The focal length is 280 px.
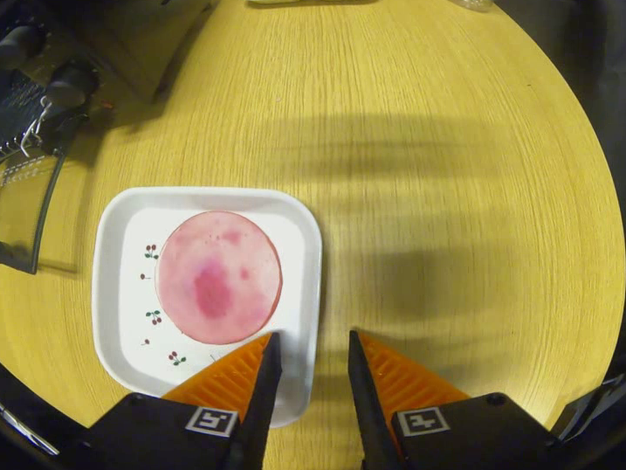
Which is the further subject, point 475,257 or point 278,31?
point 278,31

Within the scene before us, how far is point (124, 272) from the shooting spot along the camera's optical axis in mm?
159

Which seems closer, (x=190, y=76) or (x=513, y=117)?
(x=513, y=117)

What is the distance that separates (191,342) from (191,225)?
8.1cm

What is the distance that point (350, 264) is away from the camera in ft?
0.467

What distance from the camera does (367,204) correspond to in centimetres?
14.5

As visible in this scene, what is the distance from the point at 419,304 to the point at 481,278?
0.038m

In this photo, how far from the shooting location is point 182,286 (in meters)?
0.151

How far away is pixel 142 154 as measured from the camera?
0.574ft

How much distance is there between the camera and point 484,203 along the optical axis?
0.136 metres

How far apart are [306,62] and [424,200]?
0.479 feet

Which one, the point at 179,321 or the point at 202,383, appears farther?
the point at 179,321

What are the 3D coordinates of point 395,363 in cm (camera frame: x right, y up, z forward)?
(3.6, -6.5, 10.7)

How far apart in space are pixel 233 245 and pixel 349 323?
7.8 centimetres

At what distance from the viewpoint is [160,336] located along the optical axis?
14.9cm

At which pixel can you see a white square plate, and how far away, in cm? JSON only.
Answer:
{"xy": [124, 307], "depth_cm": 15.5}

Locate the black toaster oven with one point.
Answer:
(104, 25)

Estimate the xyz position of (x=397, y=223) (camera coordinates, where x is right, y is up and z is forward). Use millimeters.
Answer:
(44, 7, 141)

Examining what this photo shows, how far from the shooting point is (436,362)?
126 millimetres

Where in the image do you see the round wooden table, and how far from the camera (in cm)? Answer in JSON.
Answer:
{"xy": [453, 191], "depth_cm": 13.9}
